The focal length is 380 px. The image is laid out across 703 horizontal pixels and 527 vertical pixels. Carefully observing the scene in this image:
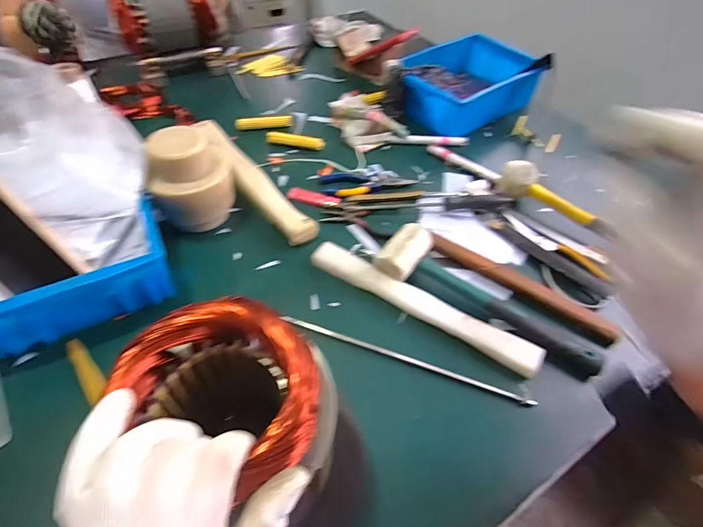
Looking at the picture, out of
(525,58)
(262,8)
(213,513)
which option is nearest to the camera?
(213,513)

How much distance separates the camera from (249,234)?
22.16 inches

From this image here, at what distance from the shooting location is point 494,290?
1.648ft

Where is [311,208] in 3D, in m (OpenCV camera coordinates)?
(-0.061, -0.086, 0.594)

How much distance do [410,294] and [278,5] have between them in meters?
2.340

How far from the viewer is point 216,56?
0.910 meters

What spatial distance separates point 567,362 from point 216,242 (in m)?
0.480

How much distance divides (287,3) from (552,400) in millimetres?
2487

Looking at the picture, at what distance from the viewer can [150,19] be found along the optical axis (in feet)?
2.580

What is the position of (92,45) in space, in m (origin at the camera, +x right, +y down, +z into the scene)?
(-0.754, -0.636, 1.116)

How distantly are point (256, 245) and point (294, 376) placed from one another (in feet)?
1.092

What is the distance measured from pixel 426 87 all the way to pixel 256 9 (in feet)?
6.684

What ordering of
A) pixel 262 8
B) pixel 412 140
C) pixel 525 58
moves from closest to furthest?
pixel 412 140 < pixel 525 58 < pixel 262 8

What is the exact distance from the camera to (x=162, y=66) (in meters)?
0.856

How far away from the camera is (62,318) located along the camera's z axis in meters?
0.420

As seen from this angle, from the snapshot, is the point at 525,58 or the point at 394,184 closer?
the point at 394,184

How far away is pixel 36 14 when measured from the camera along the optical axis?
2.465 feet

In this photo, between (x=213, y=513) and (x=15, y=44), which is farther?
(x=15, y=44)

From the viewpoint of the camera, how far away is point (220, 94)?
0.834 metres

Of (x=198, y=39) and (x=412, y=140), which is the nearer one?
(x=412, y=140)

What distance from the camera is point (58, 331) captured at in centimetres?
42.8

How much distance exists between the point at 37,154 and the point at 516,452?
61.4cm

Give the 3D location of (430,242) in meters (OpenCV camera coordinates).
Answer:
(0.105, -0.028, 0.513)
